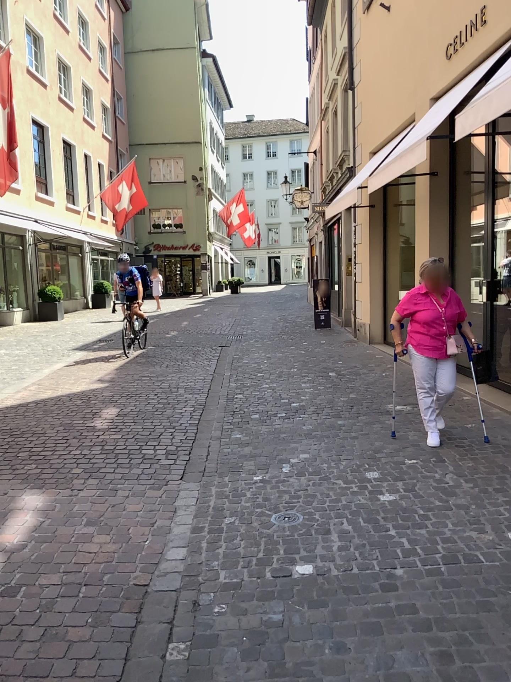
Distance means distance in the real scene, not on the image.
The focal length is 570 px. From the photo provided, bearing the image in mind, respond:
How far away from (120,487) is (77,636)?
5.23 feet

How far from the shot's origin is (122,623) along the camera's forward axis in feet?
8.12

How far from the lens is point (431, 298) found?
460 centimetres

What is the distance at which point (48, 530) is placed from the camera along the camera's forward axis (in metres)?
3.31

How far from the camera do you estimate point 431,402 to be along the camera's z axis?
4656 millimetres

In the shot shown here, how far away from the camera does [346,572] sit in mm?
2799

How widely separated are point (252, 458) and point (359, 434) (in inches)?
40.7

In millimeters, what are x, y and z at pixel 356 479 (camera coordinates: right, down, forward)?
(699, 981, 3965)

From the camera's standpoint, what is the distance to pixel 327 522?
335 cm

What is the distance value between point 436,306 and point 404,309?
0.25 metres

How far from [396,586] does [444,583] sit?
0.22 meters

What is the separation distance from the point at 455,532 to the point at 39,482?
2.77 meters

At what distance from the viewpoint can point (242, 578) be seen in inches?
111

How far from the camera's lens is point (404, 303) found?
4.67 metres

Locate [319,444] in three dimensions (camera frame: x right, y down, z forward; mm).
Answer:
(526, 885, 4746)

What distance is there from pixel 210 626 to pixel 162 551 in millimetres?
729

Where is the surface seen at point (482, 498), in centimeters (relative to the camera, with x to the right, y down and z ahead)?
(140, 99, 353)

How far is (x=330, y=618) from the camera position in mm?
2459
